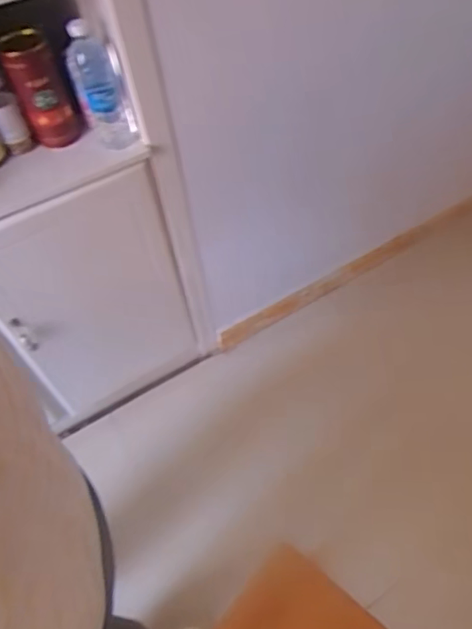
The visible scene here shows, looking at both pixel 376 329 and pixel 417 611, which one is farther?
pixel 376 329

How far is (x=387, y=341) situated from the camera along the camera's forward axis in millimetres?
1505

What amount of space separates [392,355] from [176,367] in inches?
25.27

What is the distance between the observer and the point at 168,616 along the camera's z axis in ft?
3.833

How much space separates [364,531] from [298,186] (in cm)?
91.4

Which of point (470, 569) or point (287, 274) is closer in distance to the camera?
point (470, 569)

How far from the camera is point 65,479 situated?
15.41 inches

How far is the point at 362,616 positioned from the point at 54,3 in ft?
3.499

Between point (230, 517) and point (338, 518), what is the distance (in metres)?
0.282

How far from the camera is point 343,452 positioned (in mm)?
1405

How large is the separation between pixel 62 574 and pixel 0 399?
0.118 metres

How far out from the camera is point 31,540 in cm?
32.0

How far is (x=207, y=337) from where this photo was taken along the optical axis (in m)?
1.484

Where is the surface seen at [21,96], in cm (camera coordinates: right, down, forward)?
(-36.9, -37.6, 87.5)

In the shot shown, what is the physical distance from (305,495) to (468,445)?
446mm

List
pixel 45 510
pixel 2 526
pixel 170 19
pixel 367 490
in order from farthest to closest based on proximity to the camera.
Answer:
1. pixel 367 490
2. pixel 170 19
3. pixel 45 510
4. pixel 2 526

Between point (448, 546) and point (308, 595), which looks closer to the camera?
point (308, 595)

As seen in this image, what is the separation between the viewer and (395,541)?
1233mm

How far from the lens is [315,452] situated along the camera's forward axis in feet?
4.670

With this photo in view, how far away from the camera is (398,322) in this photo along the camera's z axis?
1516 millimetres

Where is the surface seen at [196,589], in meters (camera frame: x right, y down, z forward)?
(-0.090, 0.643, 1.211)

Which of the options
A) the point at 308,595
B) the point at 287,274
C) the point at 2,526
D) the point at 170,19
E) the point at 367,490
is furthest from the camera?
the point at 287,274

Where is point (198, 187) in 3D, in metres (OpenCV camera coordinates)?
(-0.098, -0.337, 1.325)
